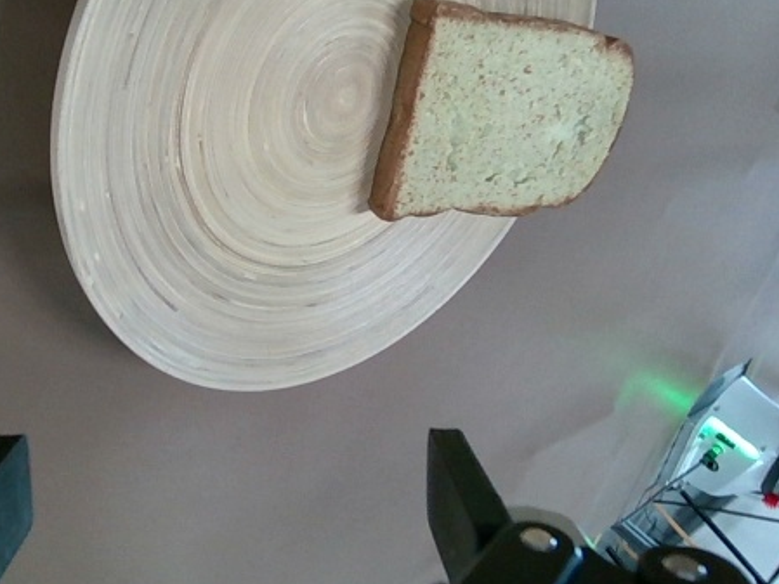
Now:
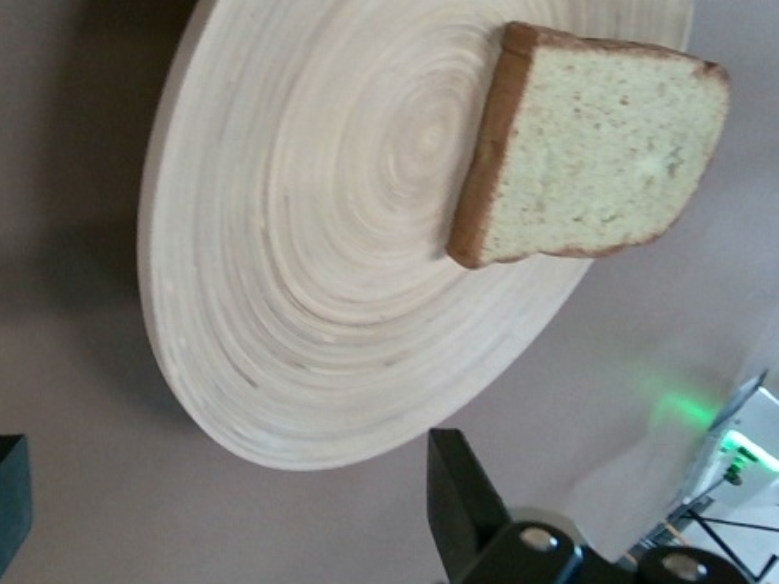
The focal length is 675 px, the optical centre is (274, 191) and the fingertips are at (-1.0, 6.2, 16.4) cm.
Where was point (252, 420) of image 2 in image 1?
[170, 338]
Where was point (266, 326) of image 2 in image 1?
[185, 257]
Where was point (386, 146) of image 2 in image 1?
[299, 103]
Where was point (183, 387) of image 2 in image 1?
[97, 296]
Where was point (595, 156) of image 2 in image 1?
[503, 121]
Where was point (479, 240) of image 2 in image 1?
[393, 194]
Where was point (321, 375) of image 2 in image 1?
[243, 308]
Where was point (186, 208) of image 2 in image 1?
[95, 140]
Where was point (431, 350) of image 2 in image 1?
[354, 296]
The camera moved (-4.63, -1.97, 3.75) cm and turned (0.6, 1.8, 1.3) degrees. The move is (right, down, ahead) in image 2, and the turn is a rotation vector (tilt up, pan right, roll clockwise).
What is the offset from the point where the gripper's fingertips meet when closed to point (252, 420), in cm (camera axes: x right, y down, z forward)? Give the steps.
Match in image 1: (170, 338)
Lens distortion: small
Without the rotation = (170, 338) rotated by (-0.6, -1.8, -1.3) degrees = (151, 349)
Disparity in x = 151 − 252 = -101 px
Pixels from centre = 151 − 274 = -123 px
Depth = (focal length × move right − pixels from centre × move ahead) ÷ disparity = (675 × (-4.63) − (-123) × 3.75) ÷ (-101) = (-3125.25 − (-461.25)) ÷ (-101) = -2664 ÷ (-101) = 26.4 cm
Right of the camera = (x − centre x) × depth ÷ focal length = (252 − 274) × 26.4 ÷ 675 = -0.9 cm
Down from the camera = (y − centre y) × depth ÷ focal length = (420 − 191) × 26.4 ÷ 675 = 9.0 cm
From the fingertips = (right, down, depth) − fingertips = (-0.9, 9.0, 26.4) − (-1.0, 6.2, 16.4) = (0.1, 2.8, 10.0) cm
Is that point where the fingertips would close? no
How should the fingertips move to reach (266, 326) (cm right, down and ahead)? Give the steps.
Match in image 1: (185, 257)
Lens distortion: small
Without the rotation = (185, 257) rotated by (-0.6, -1.8, -1.3) degrees = (165, 267)
Disparity in x = 165 − 266 = -101 px
Pixels from centre = 165 − 274 = -109 px
Depth = (focal length × move right − pixels from centre × move ahead) ÷ disparity = (675 × (-4.63) − (-109) × 3.75) ÷ (-101) = (-3125.25 − (-408.75)) ÷ (-101) = -2716.5 ÷ (-101) = 26.9 cm
Right of the camera = (x − centre x) × depth ÷ focal length = (266 − 274) × 26.9 ÷ 675 = -0.3 cm
Down from the camera = (y − centre y) × depth ÷ focal length = (326 − 191) × 26.9 ÷ 675 = 5.4 cm
From the fingertips = (right, down, depth) − fingertips = (-0.3, 5.4, 26.9) − (-1.0, 6.2, 16.4) = (0.7, -0.8, 10.5) cm
Is that point where the fingertips would close? no
